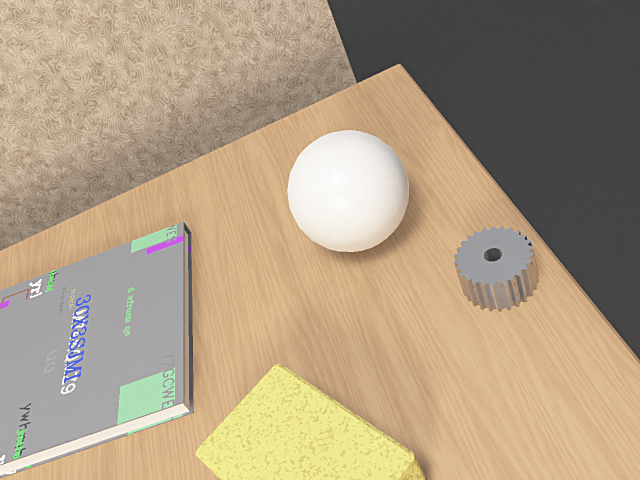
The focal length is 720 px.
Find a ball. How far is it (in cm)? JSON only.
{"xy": [348, 191], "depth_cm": 36.2}
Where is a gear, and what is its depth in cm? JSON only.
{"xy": [497, 268], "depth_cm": 34.0}
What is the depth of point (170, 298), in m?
0.418
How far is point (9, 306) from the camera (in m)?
0.466
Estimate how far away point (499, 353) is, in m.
0.332
